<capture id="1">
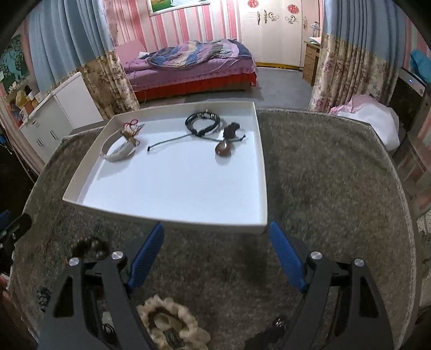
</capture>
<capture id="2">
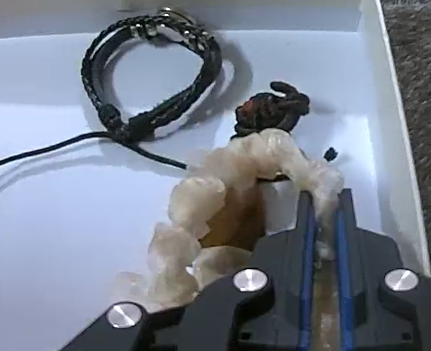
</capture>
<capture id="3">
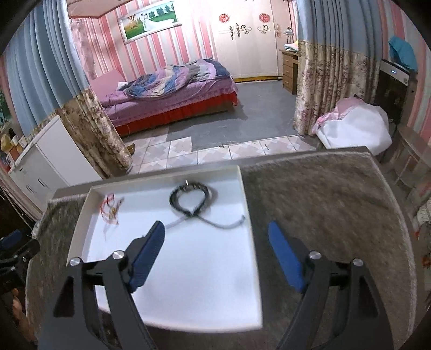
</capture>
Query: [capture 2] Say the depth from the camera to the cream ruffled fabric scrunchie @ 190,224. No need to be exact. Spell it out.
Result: One hundred twenty-eight millimetres.
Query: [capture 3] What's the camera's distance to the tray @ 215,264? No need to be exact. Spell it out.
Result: Two hundred seven millimetres.
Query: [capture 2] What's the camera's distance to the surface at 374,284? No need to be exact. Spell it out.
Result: Eighty millimetres.
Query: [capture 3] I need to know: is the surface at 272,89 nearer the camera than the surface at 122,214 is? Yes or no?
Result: No.
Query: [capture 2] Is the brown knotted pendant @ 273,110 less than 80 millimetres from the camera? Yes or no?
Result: No.
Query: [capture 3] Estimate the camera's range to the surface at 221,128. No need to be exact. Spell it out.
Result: One thousand eight hundred twenty-seven millimetres.
